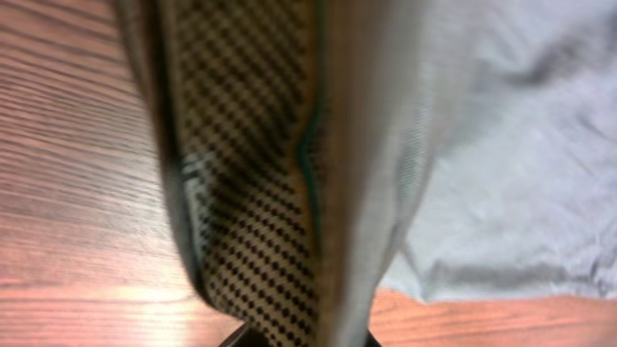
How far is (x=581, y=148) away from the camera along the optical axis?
244 millimetres

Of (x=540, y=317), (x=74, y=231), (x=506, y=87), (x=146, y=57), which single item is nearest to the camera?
(x=146, y=57)

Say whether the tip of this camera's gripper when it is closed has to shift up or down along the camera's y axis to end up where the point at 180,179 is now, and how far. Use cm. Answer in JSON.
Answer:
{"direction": "up", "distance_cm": 3.1}

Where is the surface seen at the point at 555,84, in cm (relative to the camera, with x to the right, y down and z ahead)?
(16.3, -6.0, 20.5)

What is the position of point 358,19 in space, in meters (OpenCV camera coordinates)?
(0.024, -0.077, 0.156)

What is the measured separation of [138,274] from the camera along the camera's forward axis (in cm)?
19.9

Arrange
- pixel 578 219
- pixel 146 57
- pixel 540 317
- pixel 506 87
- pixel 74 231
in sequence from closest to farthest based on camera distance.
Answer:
pixel 146 57 < pixel 74 231 < pixel 506 87 < pixel 578 219 < pixel 540 317

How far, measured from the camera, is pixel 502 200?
25.4 cm

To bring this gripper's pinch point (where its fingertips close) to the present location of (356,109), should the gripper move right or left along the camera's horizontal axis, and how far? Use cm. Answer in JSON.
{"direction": "right", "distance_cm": 2.7}

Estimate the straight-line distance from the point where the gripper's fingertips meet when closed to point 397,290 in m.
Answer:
0.21

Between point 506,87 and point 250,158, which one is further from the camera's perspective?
point 506,87

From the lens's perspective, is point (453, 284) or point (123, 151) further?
point (453, 284)

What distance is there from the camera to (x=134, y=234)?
0.604 ft

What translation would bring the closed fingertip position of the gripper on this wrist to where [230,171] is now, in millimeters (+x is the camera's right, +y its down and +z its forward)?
(-39, -35, 66)

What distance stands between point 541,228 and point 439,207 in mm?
122

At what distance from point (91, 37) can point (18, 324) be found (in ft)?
0.62

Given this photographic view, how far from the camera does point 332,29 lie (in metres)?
0.15

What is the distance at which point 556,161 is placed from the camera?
0.24m

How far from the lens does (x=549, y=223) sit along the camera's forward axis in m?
0.28

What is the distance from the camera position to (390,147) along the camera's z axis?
197mm

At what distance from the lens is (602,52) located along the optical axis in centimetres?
19.9

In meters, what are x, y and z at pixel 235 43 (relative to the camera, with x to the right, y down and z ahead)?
(-0.034, -0.060, 0.144)

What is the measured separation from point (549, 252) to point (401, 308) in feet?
0.52

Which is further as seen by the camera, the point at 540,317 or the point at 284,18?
the point at 540,317

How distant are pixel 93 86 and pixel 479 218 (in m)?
0.28

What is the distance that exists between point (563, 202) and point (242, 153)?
0.928ft

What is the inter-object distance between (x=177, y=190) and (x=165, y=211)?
19 mm
